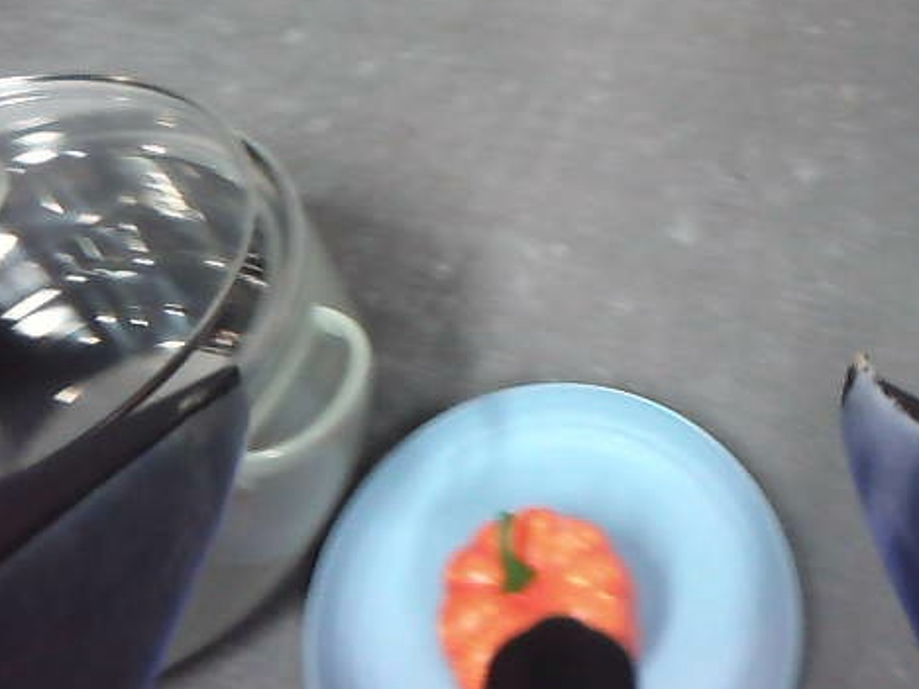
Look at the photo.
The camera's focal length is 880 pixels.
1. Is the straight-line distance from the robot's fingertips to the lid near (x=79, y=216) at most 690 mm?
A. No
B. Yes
B
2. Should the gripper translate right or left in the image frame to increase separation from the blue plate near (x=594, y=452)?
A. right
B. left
B
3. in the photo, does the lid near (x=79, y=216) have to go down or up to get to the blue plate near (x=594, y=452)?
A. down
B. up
A
